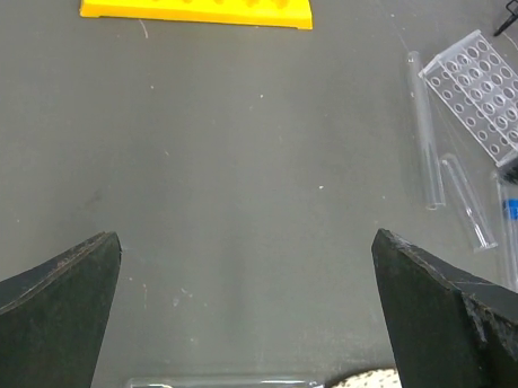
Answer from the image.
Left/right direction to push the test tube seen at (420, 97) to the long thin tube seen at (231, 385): left.
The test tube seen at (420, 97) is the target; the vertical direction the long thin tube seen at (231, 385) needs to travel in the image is up.
